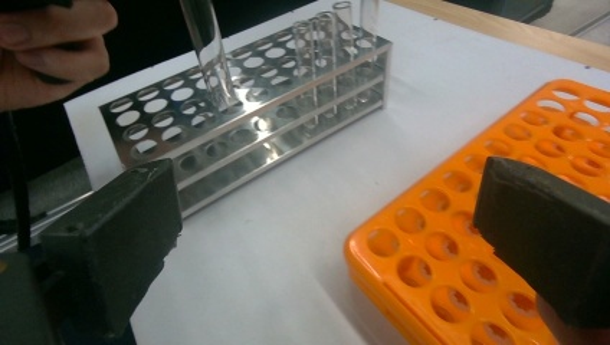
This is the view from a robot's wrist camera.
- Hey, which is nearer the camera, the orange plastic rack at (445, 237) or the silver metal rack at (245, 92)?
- the orange plastic rack
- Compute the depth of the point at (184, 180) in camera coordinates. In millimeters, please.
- approximately 239 mm
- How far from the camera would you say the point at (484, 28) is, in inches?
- approximately 18.2 in
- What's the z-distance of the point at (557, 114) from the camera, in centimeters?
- approximately 23.0 cm
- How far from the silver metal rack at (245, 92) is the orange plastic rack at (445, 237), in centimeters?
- approximately 18.0 cm
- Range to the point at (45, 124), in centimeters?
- approximately 113.2 cm
